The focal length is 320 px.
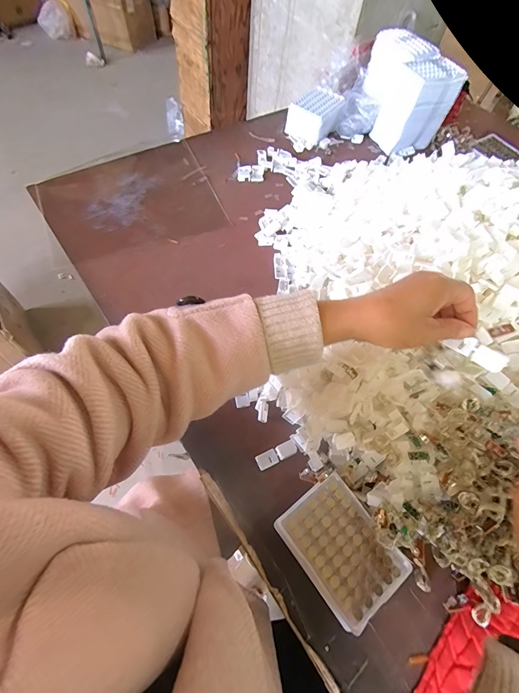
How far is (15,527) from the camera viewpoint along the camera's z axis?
0.522 feet

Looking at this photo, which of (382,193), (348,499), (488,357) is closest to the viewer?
(488,357)

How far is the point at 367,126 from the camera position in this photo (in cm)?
81.8

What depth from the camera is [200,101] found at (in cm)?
122.6

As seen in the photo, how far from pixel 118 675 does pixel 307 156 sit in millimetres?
895

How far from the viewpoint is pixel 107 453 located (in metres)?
0.233

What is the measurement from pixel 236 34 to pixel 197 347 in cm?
136.0

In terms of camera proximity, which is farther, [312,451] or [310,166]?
[310,166]

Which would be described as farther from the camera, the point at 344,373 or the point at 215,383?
the point at 344,373

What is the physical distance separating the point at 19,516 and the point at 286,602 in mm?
327

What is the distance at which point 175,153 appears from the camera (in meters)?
0.723

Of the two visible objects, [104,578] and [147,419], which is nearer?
[104,578]

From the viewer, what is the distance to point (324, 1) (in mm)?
861

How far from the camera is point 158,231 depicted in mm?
600

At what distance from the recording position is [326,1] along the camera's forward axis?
0.857 metres

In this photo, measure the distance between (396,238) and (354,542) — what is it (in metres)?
0.413

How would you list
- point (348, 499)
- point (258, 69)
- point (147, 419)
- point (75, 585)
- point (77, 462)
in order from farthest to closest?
1. point (258, 69)
2. point (348, 499)
3. point (147, 419)
4. point (77, 462)
5. point (75, 585)

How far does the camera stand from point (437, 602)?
367 mm

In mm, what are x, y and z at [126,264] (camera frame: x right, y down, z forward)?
(-232, -144, 566)

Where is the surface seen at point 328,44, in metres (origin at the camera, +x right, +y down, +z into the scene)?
(0.197, -0.860, 0.922)

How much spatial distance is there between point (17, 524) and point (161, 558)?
10.0cm

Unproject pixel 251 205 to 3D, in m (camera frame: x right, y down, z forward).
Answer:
(-0.017, -0.297, 0.682)

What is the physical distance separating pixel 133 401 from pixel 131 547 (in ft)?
0.329
